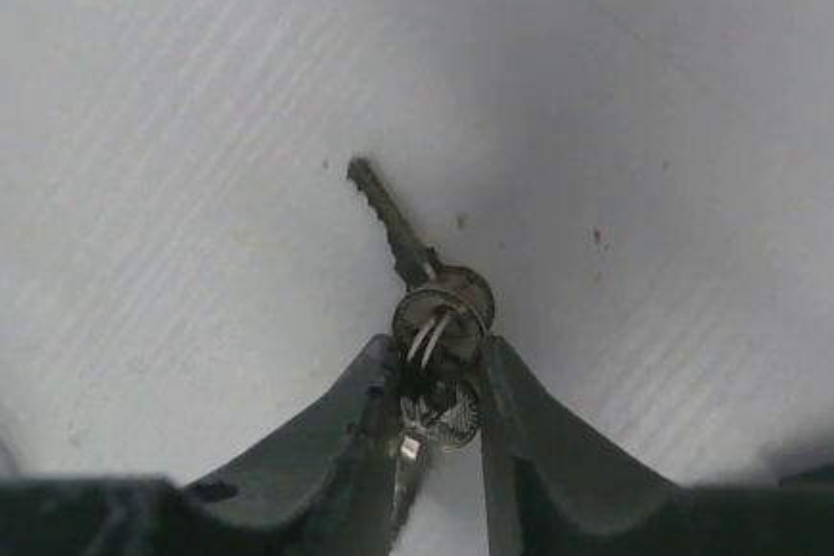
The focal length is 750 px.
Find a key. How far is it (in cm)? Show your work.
Location: (417, 265)
Endpoints: (362, 157), (425, 280)
Apparent span = √((425 − 362)² + (280 − 157)²) = 138 px
True span ≈ 2.7 cm
Distance from the camera = focal length × true span ÷ apparent span = 750 × 2.7 ÷ 138 = 14.7 cm
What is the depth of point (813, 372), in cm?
14.5
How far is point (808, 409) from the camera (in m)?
0.15
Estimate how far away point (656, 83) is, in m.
0.14
